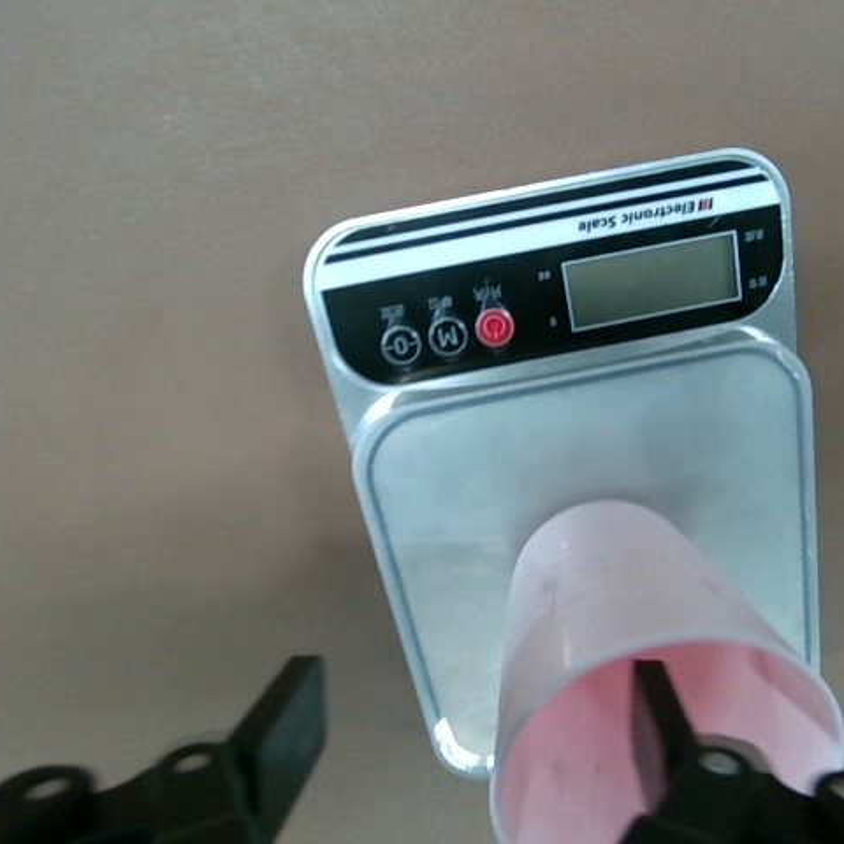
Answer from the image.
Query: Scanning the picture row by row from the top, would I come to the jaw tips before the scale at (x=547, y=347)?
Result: No
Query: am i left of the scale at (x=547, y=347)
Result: Yes
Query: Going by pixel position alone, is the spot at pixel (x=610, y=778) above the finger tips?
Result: No
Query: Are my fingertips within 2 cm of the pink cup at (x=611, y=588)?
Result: No
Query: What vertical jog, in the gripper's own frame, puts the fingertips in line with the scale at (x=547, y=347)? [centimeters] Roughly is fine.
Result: up by 8
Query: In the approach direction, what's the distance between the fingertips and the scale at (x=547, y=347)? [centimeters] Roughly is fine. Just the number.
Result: 6
